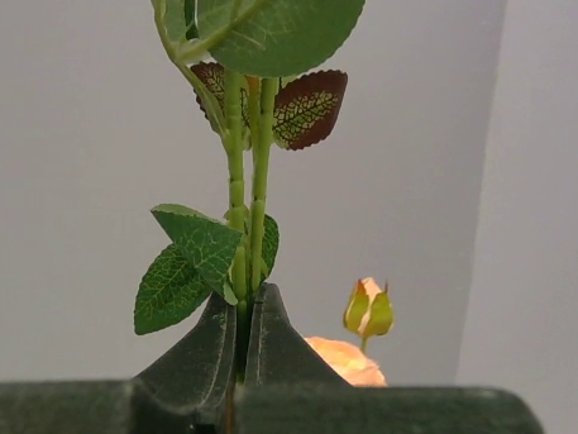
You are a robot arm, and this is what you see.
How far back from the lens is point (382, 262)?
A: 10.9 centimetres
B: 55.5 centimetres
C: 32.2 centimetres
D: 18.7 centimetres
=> B
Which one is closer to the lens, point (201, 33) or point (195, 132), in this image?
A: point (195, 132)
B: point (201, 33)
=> B
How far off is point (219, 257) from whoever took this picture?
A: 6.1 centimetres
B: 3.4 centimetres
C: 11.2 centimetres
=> C
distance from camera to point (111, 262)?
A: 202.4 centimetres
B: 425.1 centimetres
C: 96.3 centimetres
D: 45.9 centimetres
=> D
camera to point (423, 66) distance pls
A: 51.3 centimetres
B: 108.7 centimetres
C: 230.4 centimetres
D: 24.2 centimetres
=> A
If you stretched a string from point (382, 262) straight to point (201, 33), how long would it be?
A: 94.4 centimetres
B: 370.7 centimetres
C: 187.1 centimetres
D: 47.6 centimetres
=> D
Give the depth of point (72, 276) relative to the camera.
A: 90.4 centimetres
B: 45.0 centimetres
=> B
